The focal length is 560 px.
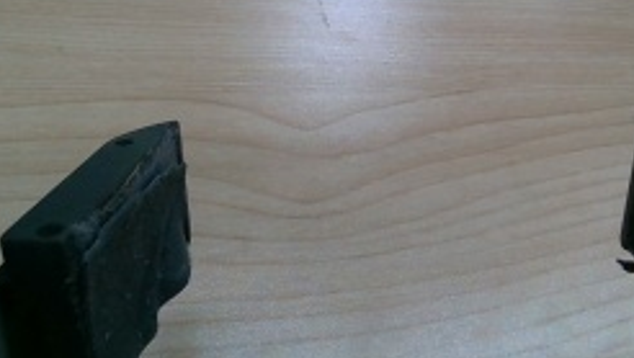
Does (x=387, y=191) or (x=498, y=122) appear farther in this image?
(x=498, y=122)

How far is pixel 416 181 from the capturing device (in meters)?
0.150

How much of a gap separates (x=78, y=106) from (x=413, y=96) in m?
0.095

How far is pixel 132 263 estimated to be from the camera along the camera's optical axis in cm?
7.8

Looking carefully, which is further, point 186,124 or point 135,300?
point 186,124

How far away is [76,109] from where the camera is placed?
0.491 feet

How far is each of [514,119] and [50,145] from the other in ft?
0.431

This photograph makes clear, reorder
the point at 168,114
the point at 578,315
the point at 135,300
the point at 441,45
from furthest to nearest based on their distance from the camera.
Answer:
the point at 441,45, the point at 168,114, the point at 578,315, the point at 135,300

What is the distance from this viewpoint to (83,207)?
0.070 metres

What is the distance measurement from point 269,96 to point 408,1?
0.248 ft

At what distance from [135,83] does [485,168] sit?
10.2 centimetres

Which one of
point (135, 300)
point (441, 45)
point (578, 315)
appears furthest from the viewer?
point (441, 45)

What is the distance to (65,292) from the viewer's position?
6.5 centimetres

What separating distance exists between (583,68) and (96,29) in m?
0.164

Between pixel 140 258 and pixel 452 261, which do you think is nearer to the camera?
pixel 140 258

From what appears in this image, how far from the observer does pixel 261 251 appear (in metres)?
0.132

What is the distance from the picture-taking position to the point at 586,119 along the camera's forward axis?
17.6 centimetres

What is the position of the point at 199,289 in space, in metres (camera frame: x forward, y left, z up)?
(0.124, 0.025, -0.024)

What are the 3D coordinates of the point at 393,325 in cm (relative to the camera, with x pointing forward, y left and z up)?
(12.4, -1.7, -3.2)

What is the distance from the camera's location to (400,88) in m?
0.172

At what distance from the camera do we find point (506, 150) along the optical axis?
163 millimetres

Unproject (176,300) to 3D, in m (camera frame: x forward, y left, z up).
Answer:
(0.121, 0.029, -0.025)
